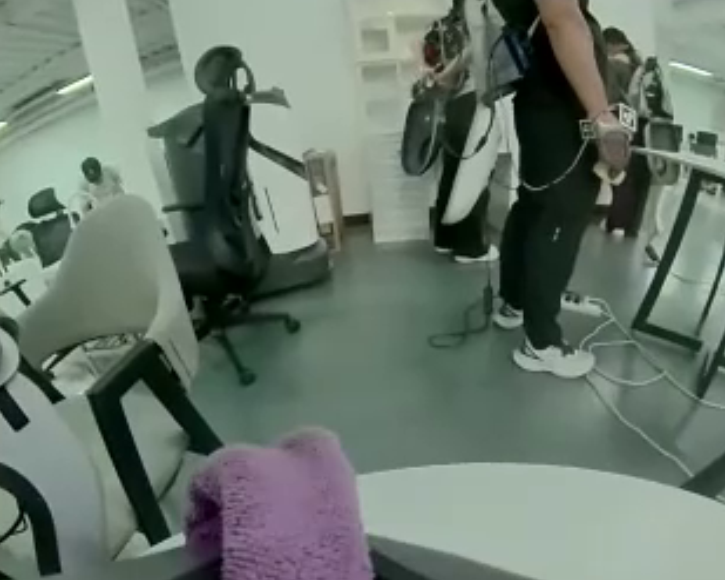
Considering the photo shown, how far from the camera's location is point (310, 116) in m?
2.785

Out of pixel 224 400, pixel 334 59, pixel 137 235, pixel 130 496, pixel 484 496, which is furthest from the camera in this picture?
pixel 334 59

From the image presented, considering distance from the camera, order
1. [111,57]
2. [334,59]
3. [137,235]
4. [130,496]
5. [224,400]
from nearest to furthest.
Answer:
[130,496]
[137,235]
[224,400]
[111,57]
[334,59]

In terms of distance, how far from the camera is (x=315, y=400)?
1.265m

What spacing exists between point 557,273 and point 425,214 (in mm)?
1613

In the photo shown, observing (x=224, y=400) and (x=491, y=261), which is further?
(x=491, y=261)

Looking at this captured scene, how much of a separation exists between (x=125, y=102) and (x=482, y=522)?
2.761 metres

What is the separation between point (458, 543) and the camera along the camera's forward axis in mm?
134

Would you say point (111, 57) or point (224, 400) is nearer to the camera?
point (224, 400)

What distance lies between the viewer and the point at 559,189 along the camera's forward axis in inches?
43.97

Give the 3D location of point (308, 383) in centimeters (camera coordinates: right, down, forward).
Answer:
(-20.8, 36.5, 134.9)

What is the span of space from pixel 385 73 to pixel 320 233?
1423 mm

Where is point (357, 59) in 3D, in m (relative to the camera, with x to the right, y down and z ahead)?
(0.007, -1.755, 2.606)

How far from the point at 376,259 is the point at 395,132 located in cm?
96.1

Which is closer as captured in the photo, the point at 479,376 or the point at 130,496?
the point at 130,496

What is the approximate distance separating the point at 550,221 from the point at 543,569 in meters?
1.241

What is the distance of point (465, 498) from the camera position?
151mm

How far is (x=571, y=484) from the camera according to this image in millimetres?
149

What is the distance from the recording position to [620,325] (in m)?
1.560

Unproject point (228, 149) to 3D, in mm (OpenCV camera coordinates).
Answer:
(-448, -506, 1189)

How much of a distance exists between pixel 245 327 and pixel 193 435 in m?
1.330

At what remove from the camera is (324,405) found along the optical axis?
1.244 metres

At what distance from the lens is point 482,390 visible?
1292 millimetres
